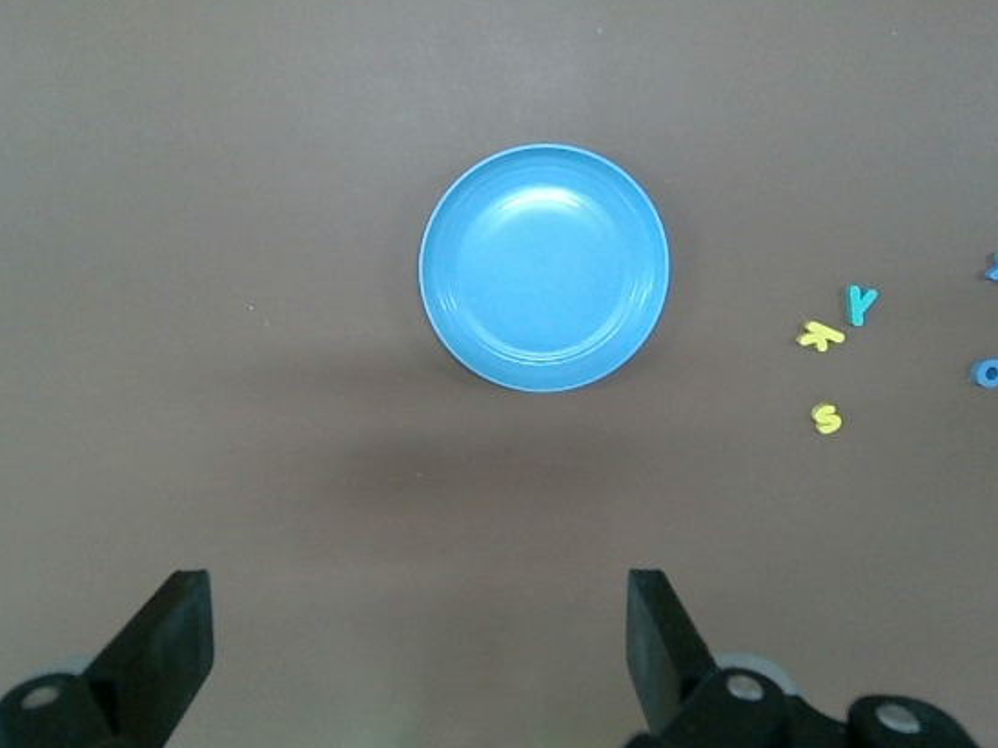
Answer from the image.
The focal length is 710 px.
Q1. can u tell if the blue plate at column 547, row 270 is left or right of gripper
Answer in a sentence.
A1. To bring the tool in line with the blue plate at column 547, row 270, nudge it right.

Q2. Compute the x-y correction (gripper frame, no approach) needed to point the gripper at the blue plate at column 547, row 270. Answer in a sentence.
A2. In the end effector's frame, pointing the fingers straight at the blue plate at column 547, row 270 calls for a shift of 7.5 centimeters to the right and 6.6 centimeters up.

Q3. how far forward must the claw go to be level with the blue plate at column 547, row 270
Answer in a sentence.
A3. The forward offset of the blue plate at column 547, row 270 from the gripper's fingertips along the tool axis is 42.0 centimeters.

